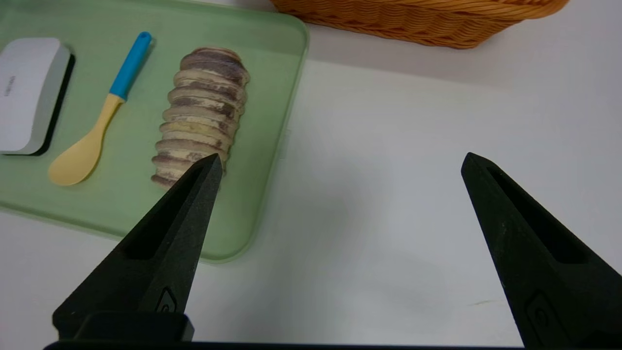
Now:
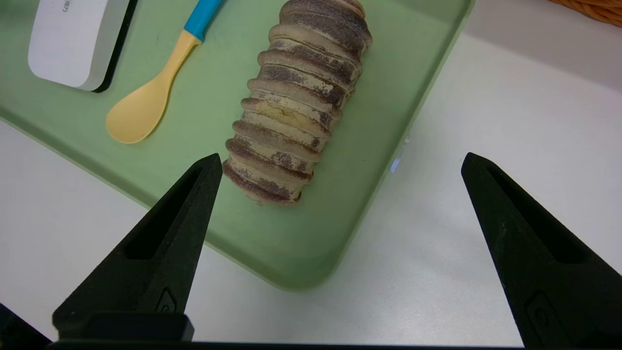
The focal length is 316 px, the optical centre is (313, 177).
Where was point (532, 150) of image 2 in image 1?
[372, 120]
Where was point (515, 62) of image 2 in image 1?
[346, 71]
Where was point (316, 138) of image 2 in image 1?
[218, 140]
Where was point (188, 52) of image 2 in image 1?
[114, 110]
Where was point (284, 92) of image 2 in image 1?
[188, 111]
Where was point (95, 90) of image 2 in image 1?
[35, 153]
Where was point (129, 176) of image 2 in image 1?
[73, 213]
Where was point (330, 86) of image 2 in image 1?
[222, 103]
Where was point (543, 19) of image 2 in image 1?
[356, 43]
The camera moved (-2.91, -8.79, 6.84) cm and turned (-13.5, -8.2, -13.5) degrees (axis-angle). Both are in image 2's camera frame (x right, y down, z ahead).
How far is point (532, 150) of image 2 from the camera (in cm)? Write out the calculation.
Match in image 1: (372, 120)
Lens distortion: small
Without the rotation = (372, 120) rotated by (13.5, 8.2, 13.5) degrees = (449, 58)
Disparity in y = 58 - 150 = -92 px
Pixels from centre = 58 - 177 = -119 px
Depth = (focal length · move down - pixels from centre · move ahead) / disparity = (316 · (-8.79) - (-119) · 6.84) / (-92) = (-2777.64 - (-813.96)) / (-92) = -1963.68 / (-92) = 21.3 cm
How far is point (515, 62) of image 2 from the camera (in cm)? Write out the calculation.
Match in image 1: (346, 71)
Lens distortion: small
Without the rotation = (346, 71) rotated by (13.5, 8.2, 13.5) degrees = (437, -7)
Disparity in x = 437 - 515 = -78 px
Pixels from centre = 437 - 313 = 124 px
Depth = (focal length · move right - pixels from centre · move ahead) / disparity = (316 · (-2.91) - 124 · 6.84) / (-78) = (-919.56 - 848.16) / (-78) = -1767.72 / (-78) = 22.7 cm
